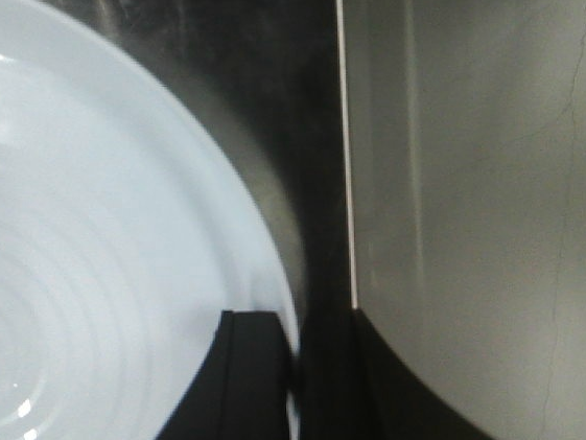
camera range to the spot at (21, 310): 141 mm
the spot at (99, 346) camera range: 142 mm
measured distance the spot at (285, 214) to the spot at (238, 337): 37 mm
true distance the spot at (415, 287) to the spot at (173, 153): 822 mm
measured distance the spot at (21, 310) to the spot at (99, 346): 23 mm
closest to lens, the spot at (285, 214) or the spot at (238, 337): the spot at (238, 337)
